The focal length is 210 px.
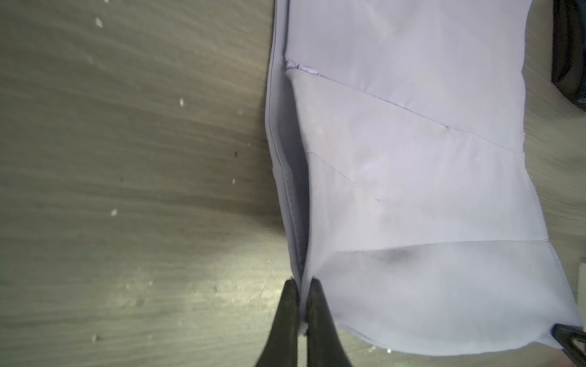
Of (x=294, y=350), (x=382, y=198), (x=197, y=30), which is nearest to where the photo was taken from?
(x=294, y=350)

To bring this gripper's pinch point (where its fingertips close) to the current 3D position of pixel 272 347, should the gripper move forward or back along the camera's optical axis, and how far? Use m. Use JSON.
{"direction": "back", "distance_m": 0.035}

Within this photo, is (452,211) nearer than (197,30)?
No

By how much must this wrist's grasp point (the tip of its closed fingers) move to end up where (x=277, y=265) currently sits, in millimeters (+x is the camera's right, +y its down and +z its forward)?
(-17, 14, 65)

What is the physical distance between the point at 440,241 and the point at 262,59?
0.216 m

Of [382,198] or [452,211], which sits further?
[452,211]

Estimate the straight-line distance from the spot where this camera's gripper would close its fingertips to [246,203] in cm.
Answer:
7.5

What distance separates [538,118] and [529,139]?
0.056 metres

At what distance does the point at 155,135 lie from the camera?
0.418ft

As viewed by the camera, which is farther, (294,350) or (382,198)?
(382,198)

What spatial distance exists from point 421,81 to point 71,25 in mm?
256

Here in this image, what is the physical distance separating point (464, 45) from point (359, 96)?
0.563 ft

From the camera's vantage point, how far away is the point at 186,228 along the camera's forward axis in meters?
0.134

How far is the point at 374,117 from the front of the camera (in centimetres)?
17.0

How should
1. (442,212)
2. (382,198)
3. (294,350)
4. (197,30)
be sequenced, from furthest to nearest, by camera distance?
1. (442,212)
2. (382,198)
3. (197,30)
4. (294,350)

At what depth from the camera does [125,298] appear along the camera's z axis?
0.121 meters

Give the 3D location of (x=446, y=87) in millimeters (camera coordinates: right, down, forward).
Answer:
(152, -85, 214)

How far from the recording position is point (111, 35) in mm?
119

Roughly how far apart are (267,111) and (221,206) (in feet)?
0.238

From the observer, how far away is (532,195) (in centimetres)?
31.2

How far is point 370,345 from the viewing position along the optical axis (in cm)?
19.2

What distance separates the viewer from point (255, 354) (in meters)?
0.152

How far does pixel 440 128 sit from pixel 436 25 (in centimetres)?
10.0

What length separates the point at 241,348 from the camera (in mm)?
148

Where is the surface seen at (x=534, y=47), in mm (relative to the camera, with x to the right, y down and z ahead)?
(385, -196, 336)

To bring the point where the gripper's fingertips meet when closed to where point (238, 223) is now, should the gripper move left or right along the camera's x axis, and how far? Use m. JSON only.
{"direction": "left", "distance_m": 0.044}

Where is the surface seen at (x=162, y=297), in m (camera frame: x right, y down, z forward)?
(-0.086, 0.071, 0.128)
